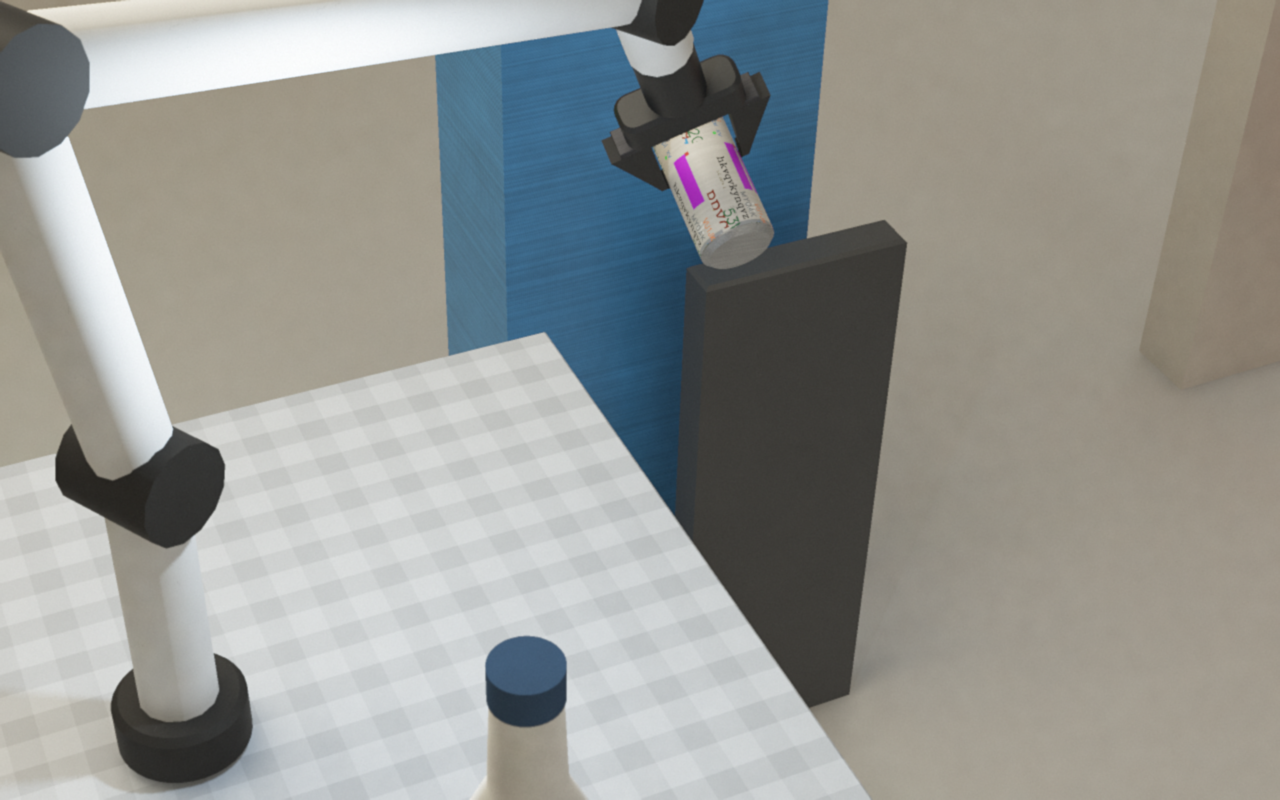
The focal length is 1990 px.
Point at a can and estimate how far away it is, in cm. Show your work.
Location: (715, 195)
Endpoints: (681, 213), (751, 182)
Apparent size = √((751 - 681)² + (213 - 182)²) = 77 px
Real size ≈ 5.2 cm
Distance = focal length × real size / apparent size = 1990 × 5.2 / 77 = 134.4 cm
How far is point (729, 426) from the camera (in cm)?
205.0
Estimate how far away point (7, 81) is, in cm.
76.7
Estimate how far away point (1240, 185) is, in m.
2.696
